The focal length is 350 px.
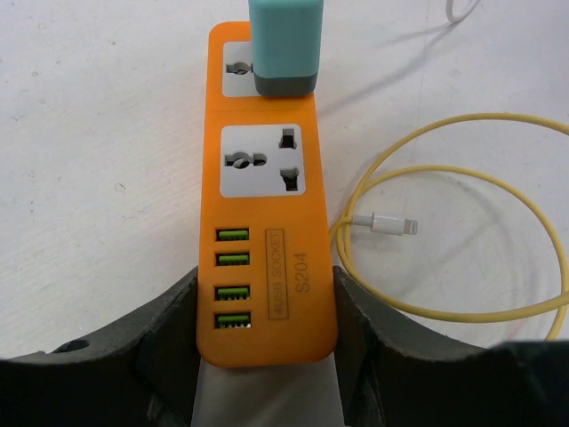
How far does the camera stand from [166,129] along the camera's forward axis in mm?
178

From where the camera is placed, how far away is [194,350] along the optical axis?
0.116 m

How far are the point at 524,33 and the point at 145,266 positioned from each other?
0.942ft

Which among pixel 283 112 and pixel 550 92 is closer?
pixel 283 112

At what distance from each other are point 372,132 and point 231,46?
0.086 metres

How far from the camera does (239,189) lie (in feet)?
0.440

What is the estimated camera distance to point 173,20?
207 mm

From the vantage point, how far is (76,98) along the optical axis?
0.179m

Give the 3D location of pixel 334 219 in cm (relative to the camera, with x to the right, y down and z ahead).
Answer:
(2.2, 0.1, 17.0)

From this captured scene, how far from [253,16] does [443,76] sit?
0.474ft

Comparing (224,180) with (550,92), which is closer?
(224,180)

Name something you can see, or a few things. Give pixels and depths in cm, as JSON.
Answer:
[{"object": "orange power strip", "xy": [267, 222], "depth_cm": 12.9}, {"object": "teal plug", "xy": [284, 44], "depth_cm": 12.8}, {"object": "white connector", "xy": [384, 222], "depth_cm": 17.1}]

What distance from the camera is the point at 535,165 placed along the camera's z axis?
0.197m

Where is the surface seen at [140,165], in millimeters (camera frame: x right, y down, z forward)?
(-74, -25, 169)

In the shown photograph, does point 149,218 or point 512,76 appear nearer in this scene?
point 149,218

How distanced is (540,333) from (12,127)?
272mm

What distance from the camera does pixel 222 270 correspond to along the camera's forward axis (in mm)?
123

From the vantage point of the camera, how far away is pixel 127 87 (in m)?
0.185
